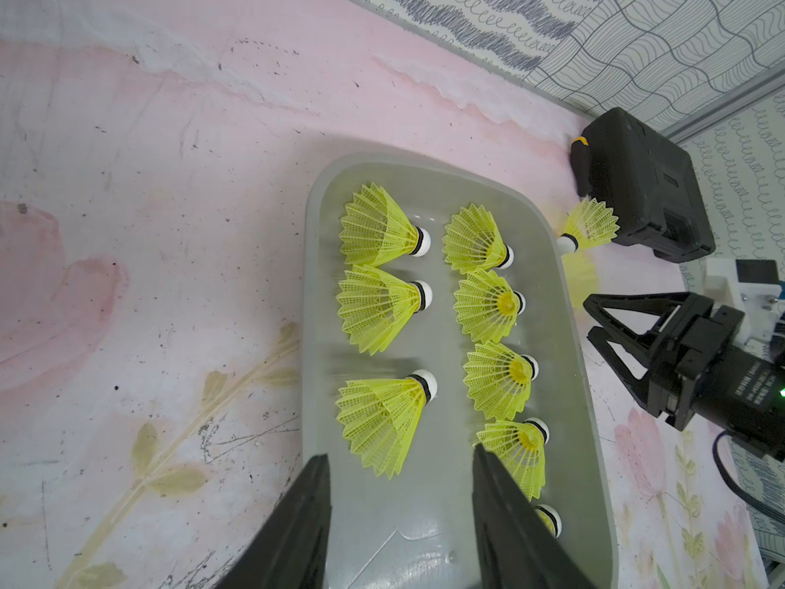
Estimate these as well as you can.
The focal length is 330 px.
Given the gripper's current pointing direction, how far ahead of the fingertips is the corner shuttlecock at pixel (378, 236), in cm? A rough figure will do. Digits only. 18
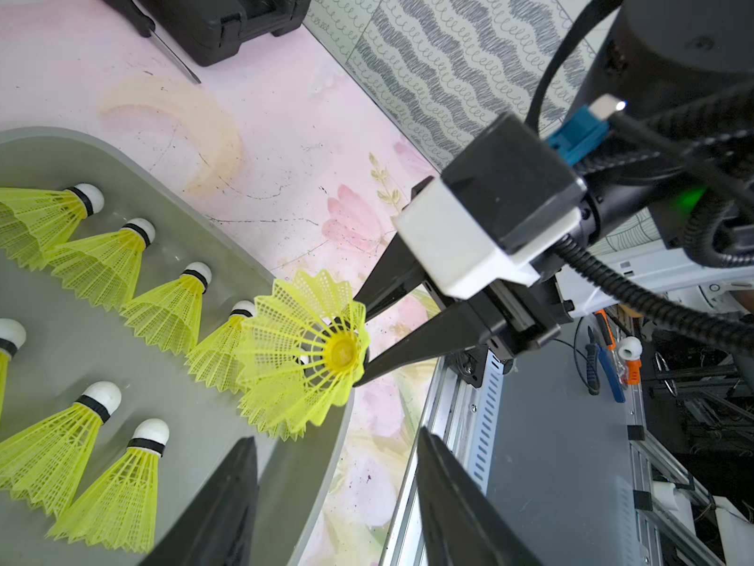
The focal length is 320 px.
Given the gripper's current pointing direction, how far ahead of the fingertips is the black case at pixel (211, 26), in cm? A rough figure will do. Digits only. 39
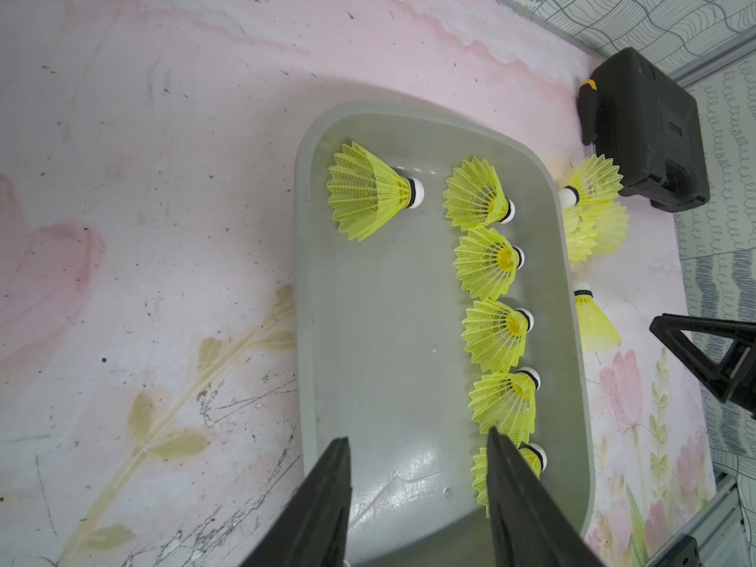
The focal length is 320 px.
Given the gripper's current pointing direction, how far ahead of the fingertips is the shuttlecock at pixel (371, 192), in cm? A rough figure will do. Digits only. 17
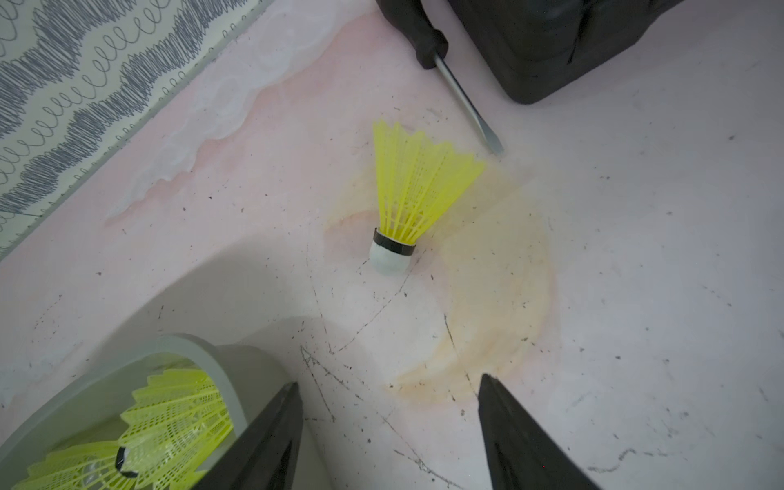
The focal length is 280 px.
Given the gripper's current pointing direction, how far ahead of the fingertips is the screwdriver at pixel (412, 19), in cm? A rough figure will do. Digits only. 16
